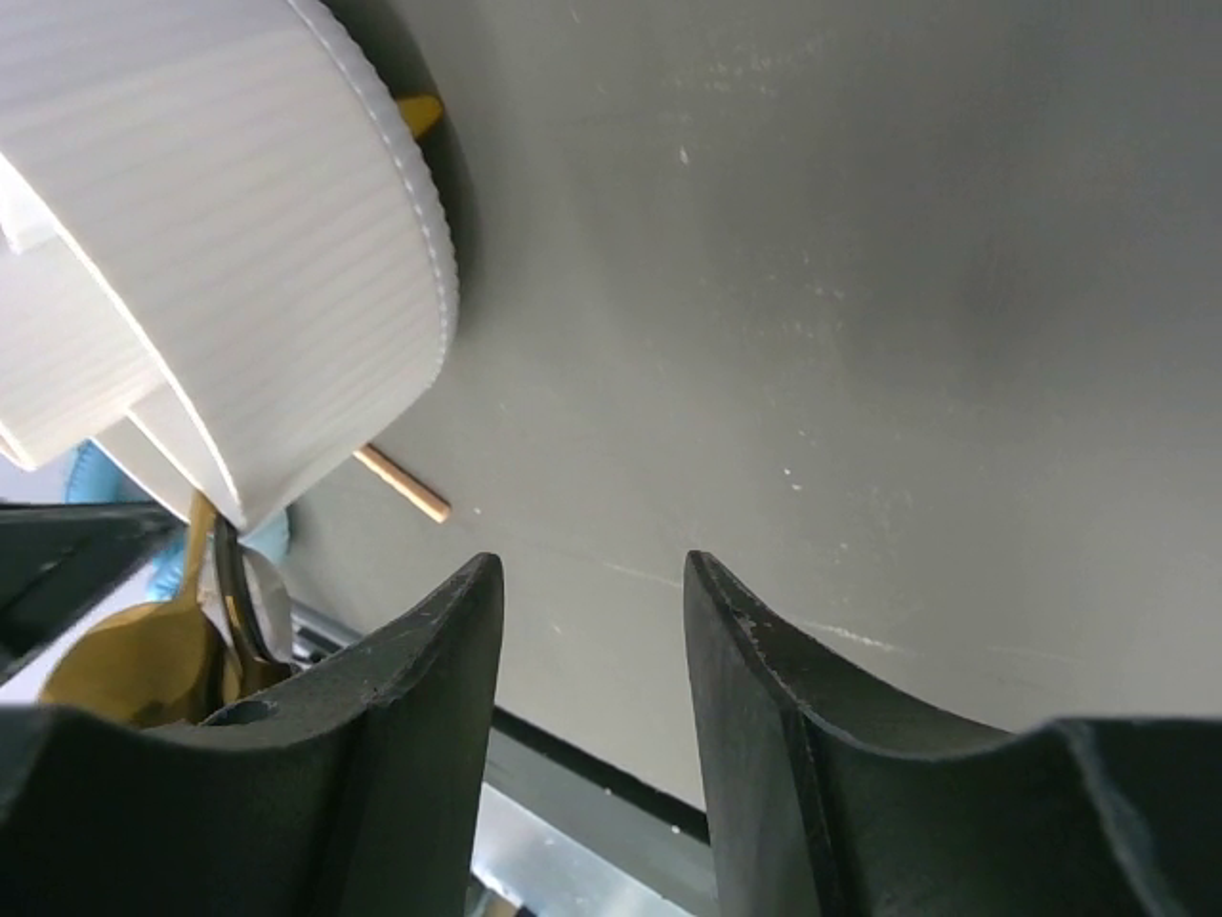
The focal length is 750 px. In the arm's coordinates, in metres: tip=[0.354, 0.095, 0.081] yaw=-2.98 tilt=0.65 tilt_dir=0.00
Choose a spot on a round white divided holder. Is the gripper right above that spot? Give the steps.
Round white divided holder: at (231, 281)
Where the gripper would land: (755, 397)
Gap right in the image ≈ -0.083 m
Gap up in the image ≈ 0.040 m
Image right, in the arm's axes = (cos(yaw), sin(yaw)) = (cos(-2.98), sin(-2.98)) = (-0.987, -0.161)
Image up, in the arm's axes = (-sin(yaw), cos(yaw)) = (0.161, -0.987)
Move = gap right × image right + gap up × image up = -0.083 × (-0.987, -0.161) + 0.040 × (0.161, -0.987) = (0.088, -0.026) m
Target = tip + move = (0.354, 0.095) + (0.088, -0.026) = (0.442, 0.069) m
Length of the move = √(0.088² + (-0.026)²) = 0.092 m
Lined up (within 0.02 m)? 0.092 ≥ 0.02, so no
